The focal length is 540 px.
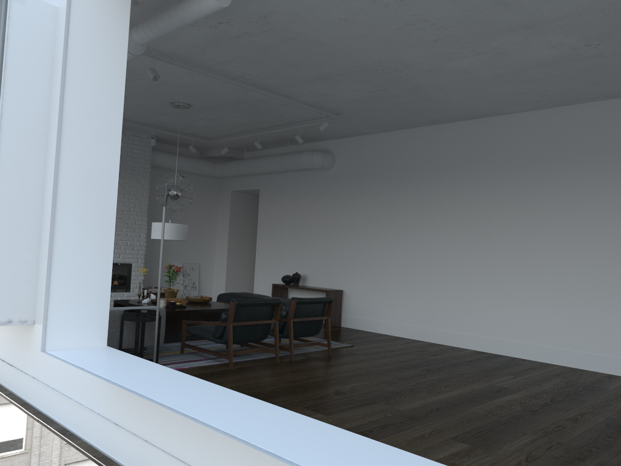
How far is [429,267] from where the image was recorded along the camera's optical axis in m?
7.96

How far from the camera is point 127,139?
9564 mm

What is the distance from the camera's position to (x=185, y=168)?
10629 millimetres

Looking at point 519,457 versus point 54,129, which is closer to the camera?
point 519,457

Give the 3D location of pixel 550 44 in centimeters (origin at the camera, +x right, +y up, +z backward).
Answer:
(220, 172, -492)

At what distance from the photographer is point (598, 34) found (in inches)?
184

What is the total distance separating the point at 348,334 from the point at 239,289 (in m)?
4.09

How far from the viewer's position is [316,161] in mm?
9292

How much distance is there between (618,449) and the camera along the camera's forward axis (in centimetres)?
359

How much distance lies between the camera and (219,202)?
462 inches

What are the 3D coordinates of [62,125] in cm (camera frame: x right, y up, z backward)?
(-135, 58, -293)

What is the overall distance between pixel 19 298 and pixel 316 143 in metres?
6.65

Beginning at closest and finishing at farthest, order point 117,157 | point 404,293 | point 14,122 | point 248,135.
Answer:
point 117,157
point 14,122
point 404,293
point 248,135

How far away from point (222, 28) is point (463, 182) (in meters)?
4.19

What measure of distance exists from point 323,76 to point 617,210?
3.75 m

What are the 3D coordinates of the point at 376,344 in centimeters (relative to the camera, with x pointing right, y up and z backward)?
(91, -153, -736)

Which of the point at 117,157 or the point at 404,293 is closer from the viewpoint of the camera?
the point at 117,157

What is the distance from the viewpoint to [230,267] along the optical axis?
11.5 m

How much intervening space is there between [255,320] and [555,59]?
13.1 feet

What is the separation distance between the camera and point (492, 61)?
17.8ft

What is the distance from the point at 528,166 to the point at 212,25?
4.42 meters

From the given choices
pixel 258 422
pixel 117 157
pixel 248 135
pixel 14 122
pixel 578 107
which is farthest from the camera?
pixel 248 135
